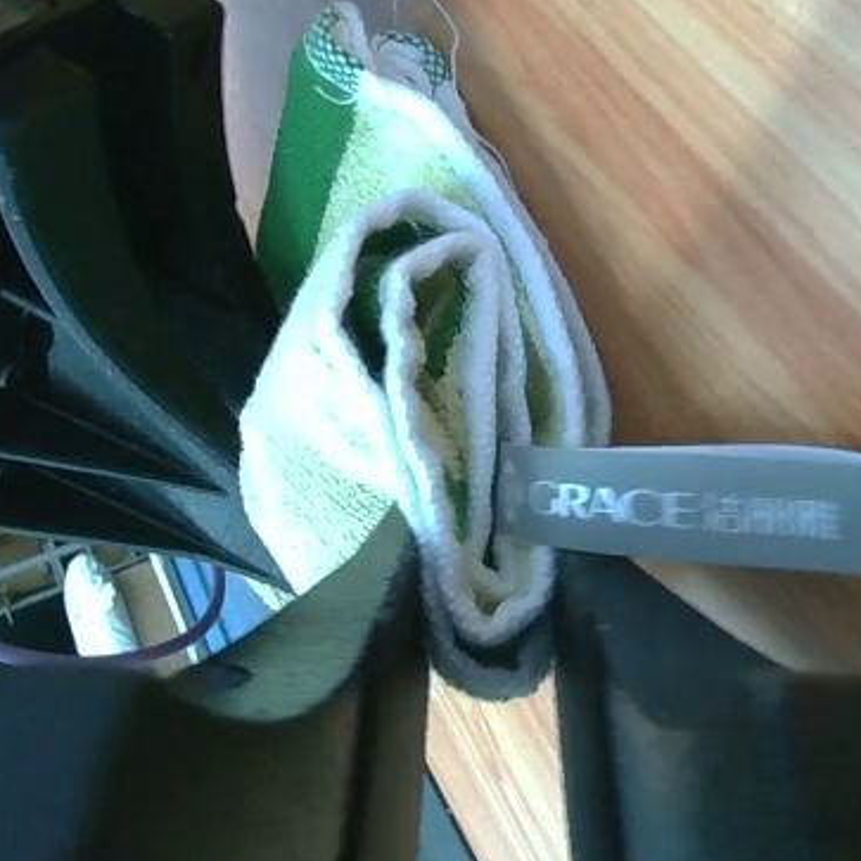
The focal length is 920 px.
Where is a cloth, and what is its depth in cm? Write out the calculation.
Pixel: (432, 347)
Edges: (279, 338), (600, 367)
Size in pixels = √((600 - 279)² + (367 - 338)²) = 322 px
Physical size ≈ 4.9 cm
Distance from the camera = focal length × physical size / size in pixels = 920 × 4.9 / 322 = 14.0 cm
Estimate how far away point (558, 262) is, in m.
0.14
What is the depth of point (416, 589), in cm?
11.9
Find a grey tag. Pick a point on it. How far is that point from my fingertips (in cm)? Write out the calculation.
Where the fingertips would meet: pixel (493, 515), depth ≈ 14.9 cm
Grey tag: pixel (750, 506), depth ≈ 9.8 cm
Forward = object depth - fingertip depth = 9.8 - 14.9 = -5.1 cm
Right of the fingertips ≈ 2.8 cm
Down from the fingertips ≈ -0.8 cm
Distance = √(forward² + right² + down²) = √((-5.1)² + 2.8² + (-0.8)²) = 5.9 cm
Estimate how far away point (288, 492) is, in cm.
14.5
